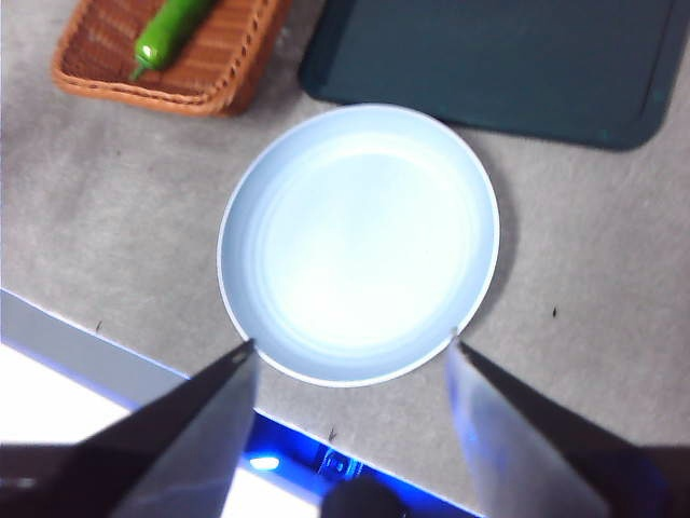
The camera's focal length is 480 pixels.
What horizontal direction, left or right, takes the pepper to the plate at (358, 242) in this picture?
right
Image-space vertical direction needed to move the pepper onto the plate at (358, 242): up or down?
down
